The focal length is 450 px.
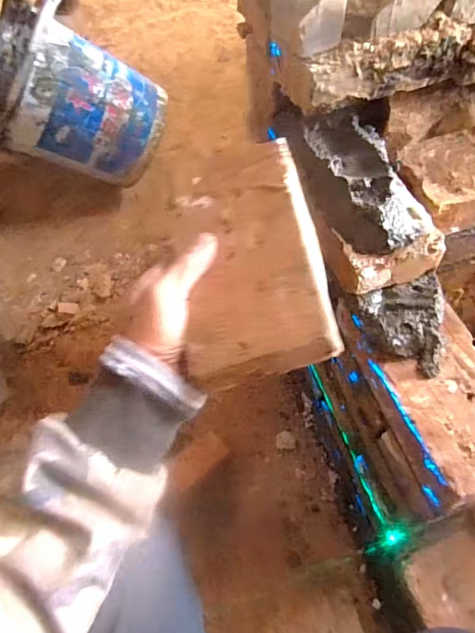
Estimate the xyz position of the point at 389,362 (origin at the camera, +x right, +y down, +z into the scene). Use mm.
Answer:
(153, 46, 443)

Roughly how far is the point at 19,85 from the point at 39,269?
1.244 feet

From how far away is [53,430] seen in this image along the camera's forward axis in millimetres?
303

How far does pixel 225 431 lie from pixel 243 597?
0.779 ft

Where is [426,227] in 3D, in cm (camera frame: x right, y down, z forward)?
(19.9, -9.4, 45.6)

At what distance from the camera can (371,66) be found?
0.434 meters

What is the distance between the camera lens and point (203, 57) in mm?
1464

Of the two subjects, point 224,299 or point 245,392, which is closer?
point 224,299

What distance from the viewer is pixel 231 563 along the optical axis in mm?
678

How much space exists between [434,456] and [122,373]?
0.279 meters

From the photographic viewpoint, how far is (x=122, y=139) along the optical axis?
0.958 meters

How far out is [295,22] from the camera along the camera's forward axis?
1.322 feet

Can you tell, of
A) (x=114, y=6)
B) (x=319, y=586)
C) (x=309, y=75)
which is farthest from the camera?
(x=114, y=6)

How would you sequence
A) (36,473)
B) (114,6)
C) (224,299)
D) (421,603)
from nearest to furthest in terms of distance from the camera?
(36,473) → (224,299) → (421,603) → (114,6)

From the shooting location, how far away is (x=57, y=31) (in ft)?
2.877

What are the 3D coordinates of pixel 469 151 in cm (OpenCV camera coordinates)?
(28.0, -19.9, 51.5)

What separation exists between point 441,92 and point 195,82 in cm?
105.1

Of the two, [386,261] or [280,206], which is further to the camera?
[386,261]

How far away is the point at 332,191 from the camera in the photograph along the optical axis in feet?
1.549

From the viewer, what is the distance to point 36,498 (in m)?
0.281

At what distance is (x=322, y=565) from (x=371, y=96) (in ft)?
2.078

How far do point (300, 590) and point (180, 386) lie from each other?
18.97 inches

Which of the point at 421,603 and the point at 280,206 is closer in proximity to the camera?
the point at 280,206
